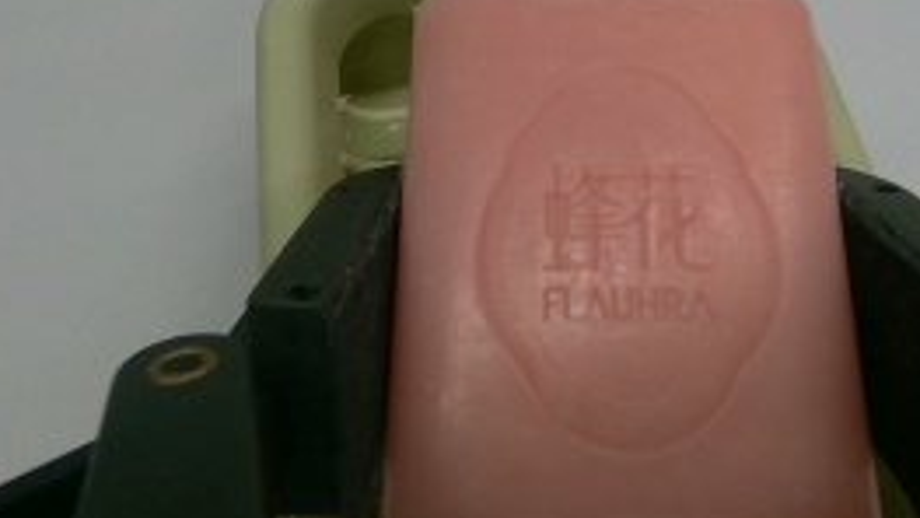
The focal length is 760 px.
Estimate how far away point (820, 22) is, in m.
0.16
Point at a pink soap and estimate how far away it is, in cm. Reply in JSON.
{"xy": [627, 456], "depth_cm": 7.3}
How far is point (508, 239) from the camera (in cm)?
8.0
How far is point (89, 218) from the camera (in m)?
0.14
